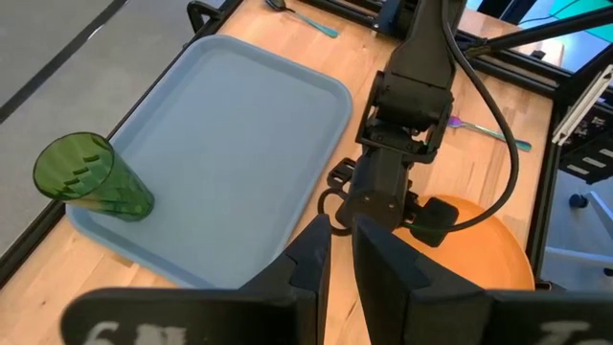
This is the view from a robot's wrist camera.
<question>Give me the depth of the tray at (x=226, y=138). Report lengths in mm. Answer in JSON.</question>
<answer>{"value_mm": 567}</answer>
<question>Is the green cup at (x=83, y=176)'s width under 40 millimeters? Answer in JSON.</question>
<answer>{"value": false}</answer>
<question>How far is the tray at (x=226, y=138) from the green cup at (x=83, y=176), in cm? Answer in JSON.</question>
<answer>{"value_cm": 22.6}</answer>
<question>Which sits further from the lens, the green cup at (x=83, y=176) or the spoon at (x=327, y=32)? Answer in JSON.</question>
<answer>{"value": "spoon"}</answer>
